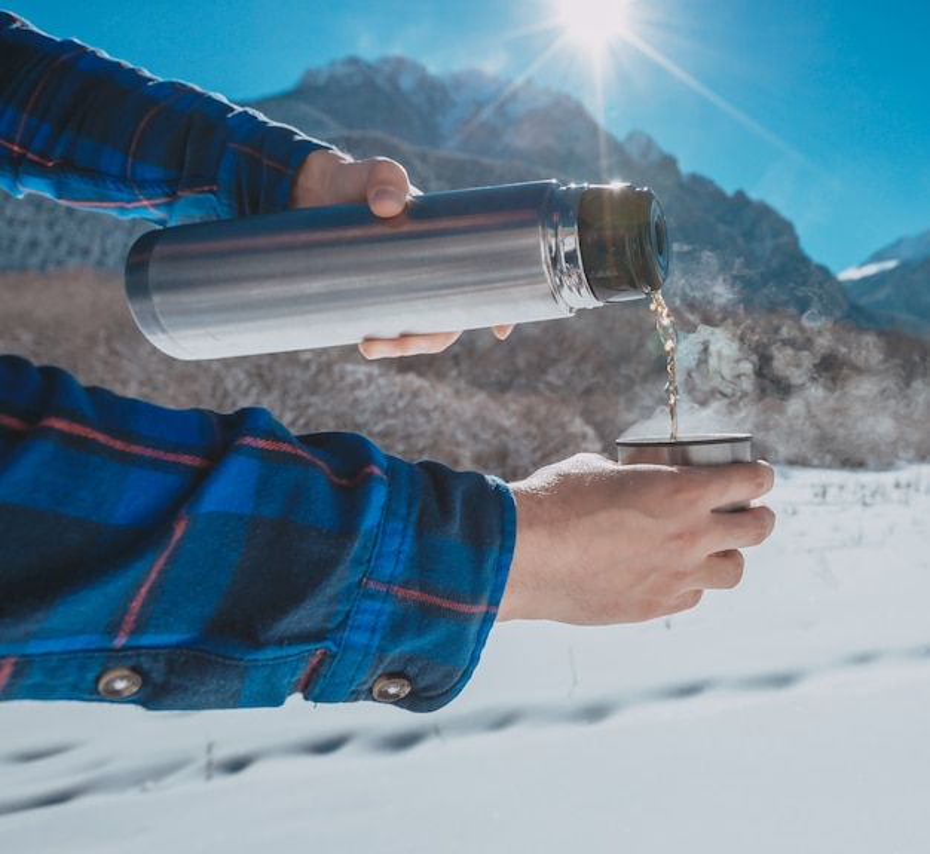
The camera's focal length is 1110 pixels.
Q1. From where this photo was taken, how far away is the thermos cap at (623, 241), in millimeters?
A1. Estimated at 552 mm.

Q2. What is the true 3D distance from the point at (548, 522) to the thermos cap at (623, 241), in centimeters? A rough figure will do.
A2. 15 cm or so.

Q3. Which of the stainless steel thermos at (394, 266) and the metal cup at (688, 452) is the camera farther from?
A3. The farther one is the stainless steel thermos.

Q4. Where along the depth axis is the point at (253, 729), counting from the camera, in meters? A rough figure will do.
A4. Roughly 0.84 m.

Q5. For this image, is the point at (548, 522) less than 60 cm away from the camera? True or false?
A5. True.

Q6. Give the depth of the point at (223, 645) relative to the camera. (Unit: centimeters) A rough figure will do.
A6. Maybe 43 cm.

